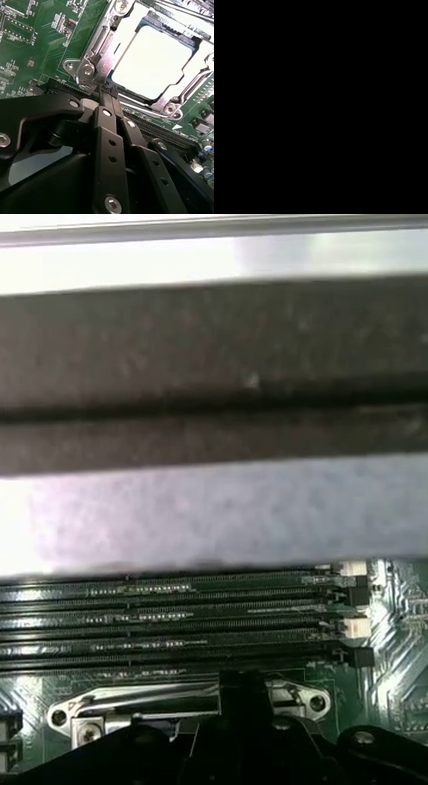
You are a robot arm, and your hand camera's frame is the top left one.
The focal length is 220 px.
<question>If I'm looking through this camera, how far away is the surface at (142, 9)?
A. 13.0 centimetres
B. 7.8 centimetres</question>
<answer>A</answer>
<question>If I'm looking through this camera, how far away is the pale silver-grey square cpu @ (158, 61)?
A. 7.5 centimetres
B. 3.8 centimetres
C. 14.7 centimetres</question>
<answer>C</answer>
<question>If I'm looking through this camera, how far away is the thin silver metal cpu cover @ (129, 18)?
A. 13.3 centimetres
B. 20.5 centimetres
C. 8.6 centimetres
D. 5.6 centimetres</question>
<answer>A</answer>
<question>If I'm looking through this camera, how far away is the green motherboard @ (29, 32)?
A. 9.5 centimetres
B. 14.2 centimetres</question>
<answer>B</answer>
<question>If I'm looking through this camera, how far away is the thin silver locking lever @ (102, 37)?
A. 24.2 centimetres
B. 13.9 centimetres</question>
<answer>B</answer>
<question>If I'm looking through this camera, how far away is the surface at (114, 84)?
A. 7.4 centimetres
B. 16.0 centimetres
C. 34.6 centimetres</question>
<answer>B</answer>
